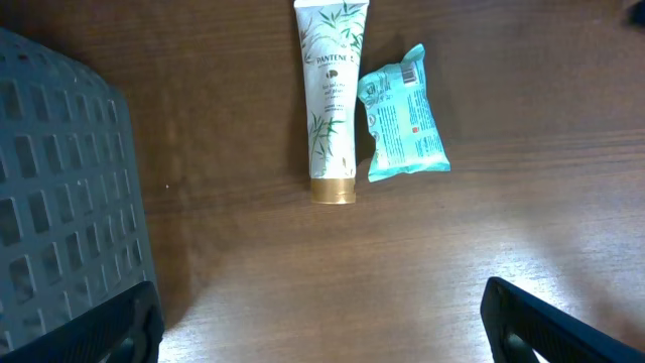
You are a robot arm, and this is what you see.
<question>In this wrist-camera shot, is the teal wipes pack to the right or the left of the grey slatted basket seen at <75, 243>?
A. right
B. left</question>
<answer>A</answer>
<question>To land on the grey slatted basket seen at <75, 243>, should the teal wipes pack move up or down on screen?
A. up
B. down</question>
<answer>B</answer>
